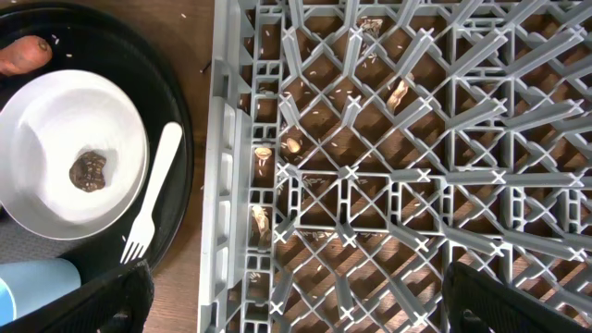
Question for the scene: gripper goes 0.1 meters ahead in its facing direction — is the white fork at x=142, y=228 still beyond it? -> Yes
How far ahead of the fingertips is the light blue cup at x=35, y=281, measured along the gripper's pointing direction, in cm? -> 13.1 centimeters
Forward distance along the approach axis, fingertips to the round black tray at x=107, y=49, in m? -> 0.301 meters
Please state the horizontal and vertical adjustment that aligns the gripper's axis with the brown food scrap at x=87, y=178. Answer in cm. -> Left by 22.4 centimeters and down by 7.5 centimeters
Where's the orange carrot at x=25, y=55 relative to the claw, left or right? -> Left
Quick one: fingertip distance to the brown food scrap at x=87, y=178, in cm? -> 31.8 centimeters
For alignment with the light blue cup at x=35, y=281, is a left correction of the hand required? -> Yes
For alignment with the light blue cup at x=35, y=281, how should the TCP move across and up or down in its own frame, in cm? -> Left by 23.7 centimeters and down by 13.8 centimeters
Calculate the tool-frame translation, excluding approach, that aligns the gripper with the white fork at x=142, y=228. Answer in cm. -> Left by 16.5 centimeters and down by 12.4 centimeters
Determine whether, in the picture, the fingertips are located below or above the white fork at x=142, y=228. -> Below
